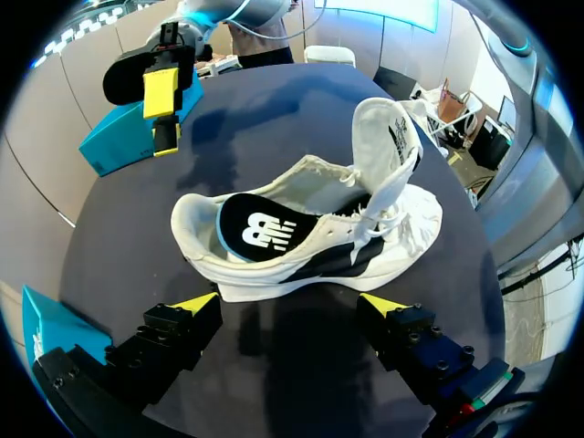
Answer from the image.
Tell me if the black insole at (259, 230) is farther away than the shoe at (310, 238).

yes

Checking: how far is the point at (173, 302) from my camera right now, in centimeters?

Its depth is about 19.9 cm.

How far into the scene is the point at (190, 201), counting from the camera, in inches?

Estimated at 5.2 in.

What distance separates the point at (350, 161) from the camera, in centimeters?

Somewhere near 30.2 cm.

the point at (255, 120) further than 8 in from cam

yes

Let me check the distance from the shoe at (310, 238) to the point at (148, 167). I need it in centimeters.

About 43.2 cm apart.

